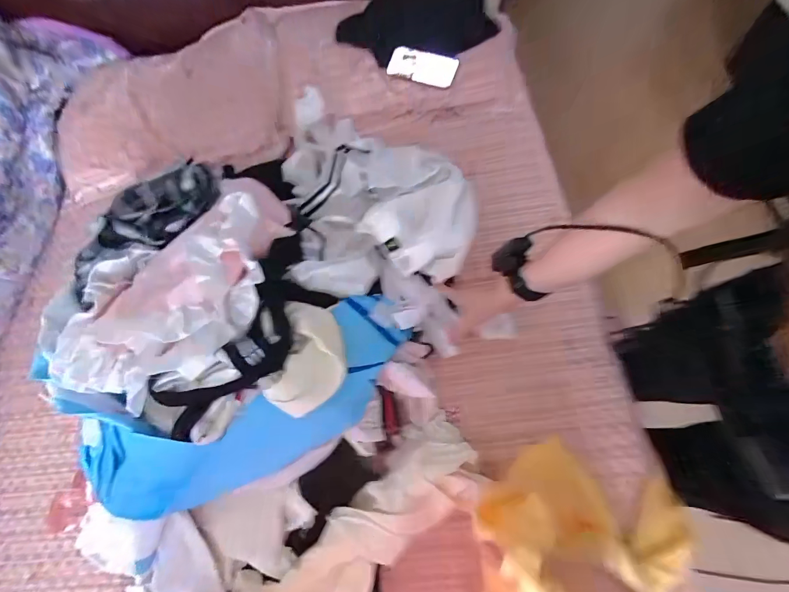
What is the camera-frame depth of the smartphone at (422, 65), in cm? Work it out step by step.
Edges: (389, 61), (455, 75)
Real size parallel to the image plane ~ 17.3 cm
Size in pixels = sqrt((455 - 389)**2 + (75 - 61)**2) = 67 px
Focal length ~ 350 px
Depth = focal length * real size / size in pixels = 350 * 17.3 / 67 = 90.4 cm
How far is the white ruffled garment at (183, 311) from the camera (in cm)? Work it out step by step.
Edges: (73, 391), (285, 204)
Real size parallel to the image plane ~ 42.7 cm
Size in pixels = sqrt((285 - 73)**2 + (391 - 204)**2) = 283 px
Depth = focal length * real size / size in pixels = 350 * 42.7 / 283 = 52.8 cm
